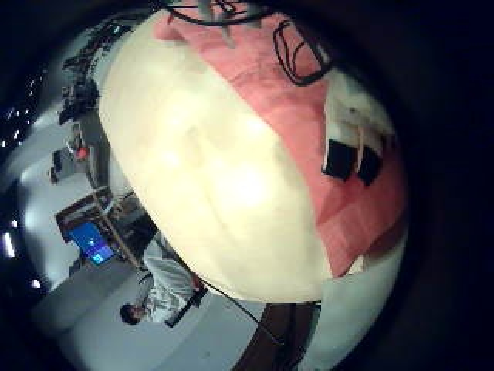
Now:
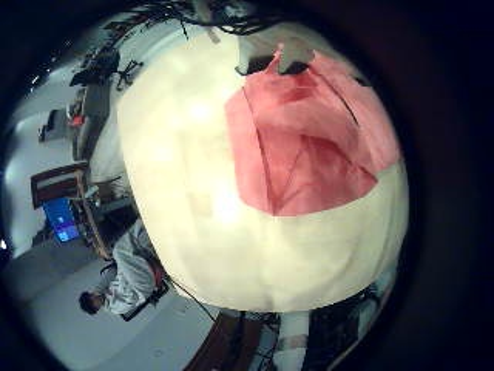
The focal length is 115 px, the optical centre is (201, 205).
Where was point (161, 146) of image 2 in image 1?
[134, 116]
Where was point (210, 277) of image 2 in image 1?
[242, 266]
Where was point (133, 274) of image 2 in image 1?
[168, 278]
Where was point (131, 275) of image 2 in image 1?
[167, 280]
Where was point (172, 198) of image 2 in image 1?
[160, 167]
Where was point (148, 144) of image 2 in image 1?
[125, 124]
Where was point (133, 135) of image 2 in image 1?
[114, 126]
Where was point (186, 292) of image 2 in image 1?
[219, 292]
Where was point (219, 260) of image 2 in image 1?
[248, 236]
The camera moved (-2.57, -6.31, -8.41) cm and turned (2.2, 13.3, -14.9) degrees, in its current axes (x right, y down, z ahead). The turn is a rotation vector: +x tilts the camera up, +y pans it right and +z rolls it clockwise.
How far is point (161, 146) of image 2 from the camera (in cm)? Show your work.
Match in image 1: (134, 116)
Lens distortion: too large to triangulate
Depth ≈ 22.2 cm
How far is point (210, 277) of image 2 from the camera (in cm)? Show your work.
Match in image 1: (242, 266)
Lens distortion: too large to triangulate
Depth ≈ 27.2 cm
